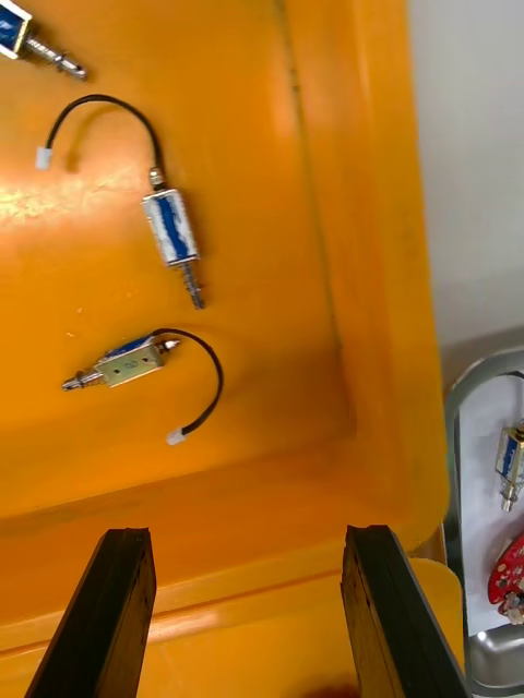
(1) Work out how far the point at (x=190, y=227) is from the camera's viewpoint. Measure in centimetres. A rough figure will do. Just the number.
Solution: 19
(2) Depth comparison between the point at (x=453, y=442) and the point at (x=411, y=388): which is farther?
Solution: point at (x=453, y=442)
(3) At what distance from the camera does the point at (x=236, y=311) appear? Measure in centimetres. A rough figure will do. Just the number.
Solution: 21
(4) Can you tell me which is farther away, the point at (x=121, y=346) or the point at (x=406, y=141)?
Solution: point at (x=121, y=346)
(5) I'm wondering how far the point at (x=44, y=575) is from the point at (x=453, y=442). Measure in centimetres. A rough figure will do. Just the number.
Solution: 22
(6) Tell me how far into the scene the point at (x=44, y=575) sits, measured from the camera. Measure in centimetres. A rough figure will do. Just the number.
Solution: 20
